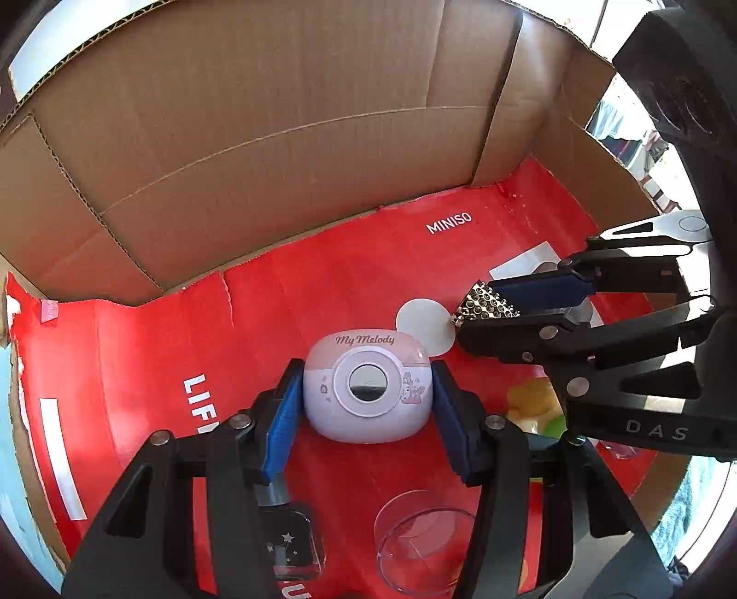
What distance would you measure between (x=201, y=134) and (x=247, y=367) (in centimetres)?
10.3

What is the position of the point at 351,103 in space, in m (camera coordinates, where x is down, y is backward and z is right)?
(-0.080, -0.100, -0.006)

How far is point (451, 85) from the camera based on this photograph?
10.7 cm

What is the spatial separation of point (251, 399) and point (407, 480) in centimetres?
7.9

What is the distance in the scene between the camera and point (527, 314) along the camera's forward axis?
128mm

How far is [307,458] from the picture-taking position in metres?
0.105

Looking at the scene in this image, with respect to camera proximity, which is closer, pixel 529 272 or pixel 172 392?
pixel 172 392

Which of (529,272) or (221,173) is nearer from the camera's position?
(221,173)

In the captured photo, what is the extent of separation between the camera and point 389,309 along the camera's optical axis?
141 mm

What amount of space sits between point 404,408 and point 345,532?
0.065m

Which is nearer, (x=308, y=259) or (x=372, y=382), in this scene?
(x=372, y=382)

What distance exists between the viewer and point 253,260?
14.7 centimetres

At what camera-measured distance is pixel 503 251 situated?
0.547 ft

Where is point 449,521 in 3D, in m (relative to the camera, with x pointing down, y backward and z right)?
(0.102, -0.093, 0.038)

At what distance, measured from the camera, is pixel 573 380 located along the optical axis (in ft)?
0.207

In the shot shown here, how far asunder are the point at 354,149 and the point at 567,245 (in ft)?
0.545

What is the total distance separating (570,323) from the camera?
0.082m

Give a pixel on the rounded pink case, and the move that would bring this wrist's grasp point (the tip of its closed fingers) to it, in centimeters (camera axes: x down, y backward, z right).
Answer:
(367, 388), offset (-0.1, 3.3, 0.1)
